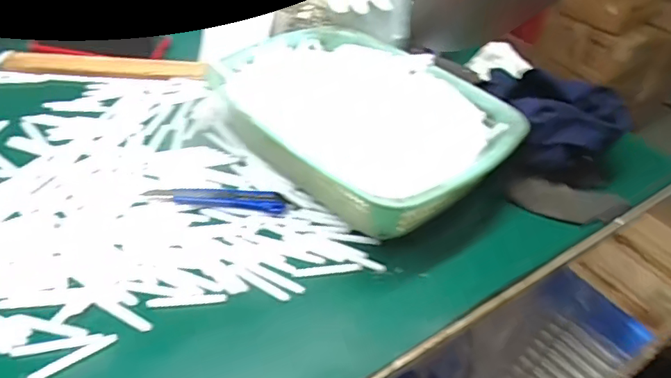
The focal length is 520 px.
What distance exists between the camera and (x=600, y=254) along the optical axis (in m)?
1.375

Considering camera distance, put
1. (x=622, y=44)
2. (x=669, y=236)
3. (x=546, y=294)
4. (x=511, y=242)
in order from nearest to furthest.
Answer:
1. (x=511, y=242)
2. (x=546, y=294)
3. (x=669, y=236)
4. (x=622, y=44)

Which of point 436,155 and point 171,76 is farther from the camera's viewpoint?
point 171,76

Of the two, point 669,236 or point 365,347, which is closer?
point 365,347

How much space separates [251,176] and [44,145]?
219mm

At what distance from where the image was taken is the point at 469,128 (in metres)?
0.535

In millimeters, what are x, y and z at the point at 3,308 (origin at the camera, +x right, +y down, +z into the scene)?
(-256, 92, 404)

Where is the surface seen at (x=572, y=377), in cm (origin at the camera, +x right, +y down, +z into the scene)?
(31.5, 25.1, 69.7)

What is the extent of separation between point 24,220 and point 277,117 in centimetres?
25.5

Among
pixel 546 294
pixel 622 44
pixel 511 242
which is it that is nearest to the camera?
pixel 511 242

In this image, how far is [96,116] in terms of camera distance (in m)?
0.585

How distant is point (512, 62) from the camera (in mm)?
680

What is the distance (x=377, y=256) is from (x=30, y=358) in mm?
282

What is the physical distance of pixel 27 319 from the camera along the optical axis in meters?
0.399

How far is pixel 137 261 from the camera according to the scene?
0.447 m

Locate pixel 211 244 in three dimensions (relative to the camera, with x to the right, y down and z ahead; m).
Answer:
(-0.111, 0.049, 0.467)

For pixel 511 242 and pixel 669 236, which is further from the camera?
pixel 669 236

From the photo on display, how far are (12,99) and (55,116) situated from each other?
0.222ft

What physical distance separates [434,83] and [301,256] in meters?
0.245

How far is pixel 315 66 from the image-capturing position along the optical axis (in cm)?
58.0

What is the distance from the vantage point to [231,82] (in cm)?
54.9

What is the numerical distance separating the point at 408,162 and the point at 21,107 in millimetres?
437

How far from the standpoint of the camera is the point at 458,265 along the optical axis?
478 mm
